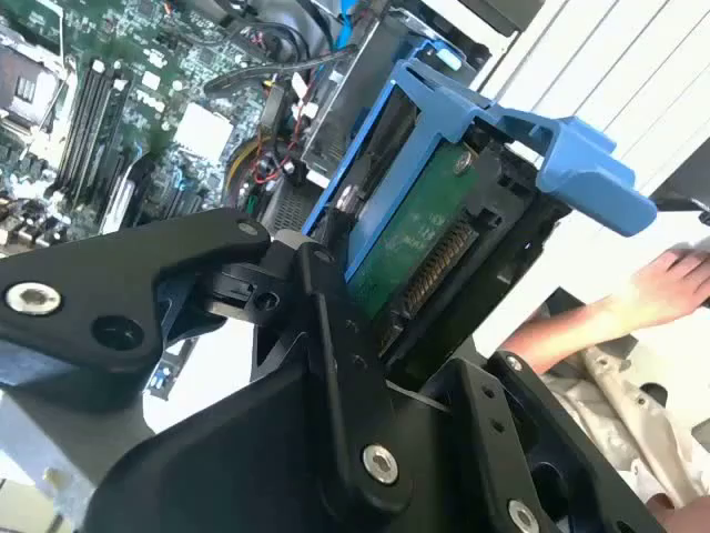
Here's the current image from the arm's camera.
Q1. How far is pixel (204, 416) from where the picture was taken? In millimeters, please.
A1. That's 67 mm.

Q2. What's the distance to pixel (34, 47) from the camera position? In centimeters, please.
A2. Around 38.5 cm.

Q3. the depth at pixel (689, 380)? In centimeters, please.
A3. It's 93.8 cm away.

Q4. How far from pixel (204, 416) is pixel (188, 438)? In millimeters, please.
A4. I get 5 mm.

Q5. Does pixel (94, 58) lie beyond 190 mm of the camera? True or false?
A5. True

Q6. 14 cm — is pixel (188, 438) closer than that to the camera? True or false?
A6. True

